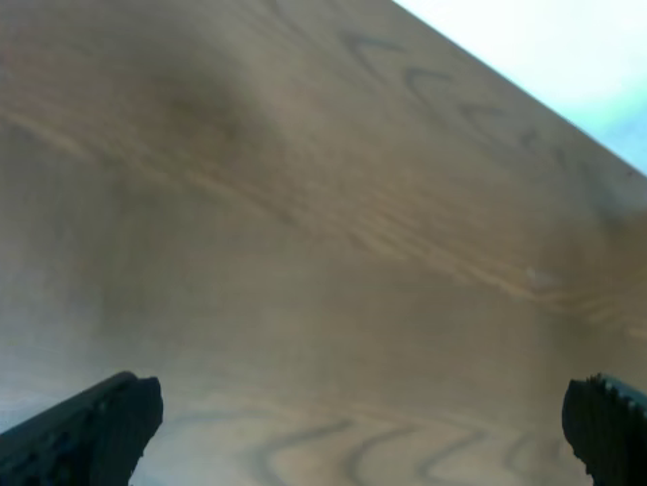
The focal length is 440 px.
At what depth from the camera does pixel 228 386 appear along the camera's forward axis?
38.9cm

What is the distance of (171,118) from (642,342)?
83.4 centimetres

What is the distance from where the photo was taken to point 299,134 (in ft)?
1.551

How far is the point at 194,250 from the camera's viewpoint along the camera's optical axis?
39.8 centimetres

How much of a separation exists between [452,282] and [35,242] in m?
0.425

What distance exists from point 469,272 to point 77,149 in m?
0.445

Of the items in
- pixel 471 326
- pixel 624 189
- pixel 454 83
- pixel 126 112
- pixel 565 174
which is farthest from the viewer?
pixel 624 189

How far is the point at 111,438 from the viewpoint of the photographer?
0.282ft

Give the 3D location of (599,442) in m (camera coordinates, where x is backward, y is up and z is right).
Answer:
(-0.083, -0.040, 0.056)

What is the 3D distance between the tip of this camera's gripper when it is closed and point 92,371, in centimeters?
31.6

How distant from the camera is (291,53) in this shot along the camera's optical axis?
19.22 inches

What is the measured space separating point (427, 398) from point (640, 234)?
630 mm

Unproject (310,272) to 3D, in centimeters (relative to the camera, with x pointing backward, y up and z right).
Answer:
(-44.7, -2.9, -1.2)

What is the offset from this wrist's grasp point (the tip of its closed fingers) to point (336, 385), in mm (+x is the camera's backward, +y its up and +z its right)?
(-343, -108, 5)

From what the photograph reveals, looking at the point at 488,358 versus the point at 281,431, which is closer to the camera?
the point at 281,431

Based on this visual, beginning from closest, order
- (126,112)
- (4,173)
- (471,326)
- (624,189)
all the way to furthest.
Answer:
1. (4,173)
2. (126,112)
3. (471,326)
4. (624,189)

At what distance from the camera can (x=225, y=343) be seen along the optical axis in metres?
0.395

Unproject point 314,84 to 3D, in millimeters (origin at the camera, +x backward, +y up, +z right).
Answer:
(-495, 178, -9)

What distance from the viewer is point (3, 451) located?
0.065 meters

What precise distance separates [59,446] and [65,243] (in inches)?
12.68

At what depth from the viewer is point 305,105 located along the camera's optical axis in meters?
0.484

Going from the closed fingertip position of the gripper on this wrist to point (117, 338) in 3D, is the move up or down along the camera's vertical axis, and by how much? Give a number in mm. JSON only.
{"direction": "down", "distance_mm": 41}

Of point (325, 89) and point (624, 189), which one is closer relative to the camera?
point (325, 89)

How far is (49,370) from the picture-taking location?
334mm

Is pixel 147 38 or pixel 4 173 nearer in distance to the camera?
pixel 4 173

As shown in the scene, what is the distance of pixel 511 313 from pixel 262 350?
1.174 ft

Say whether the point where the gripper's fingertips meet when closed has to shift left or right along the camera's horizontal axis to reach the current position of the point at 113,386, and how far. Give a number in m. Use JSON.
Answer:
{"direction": "left", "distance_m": 0.048}
